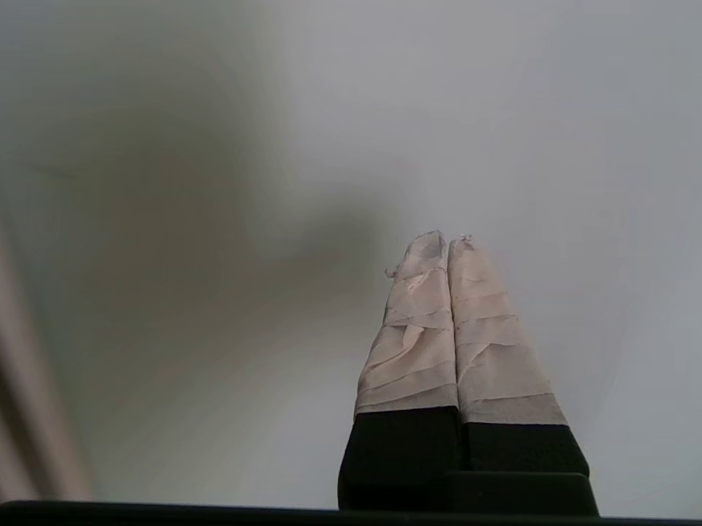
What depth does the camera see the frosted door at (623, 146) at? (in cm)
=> 20
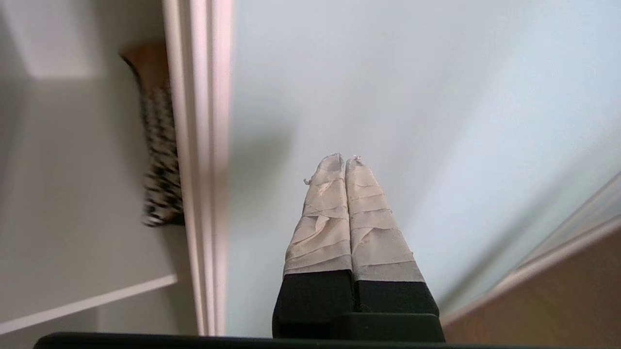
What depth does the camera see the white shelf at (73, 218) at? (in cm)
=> 41
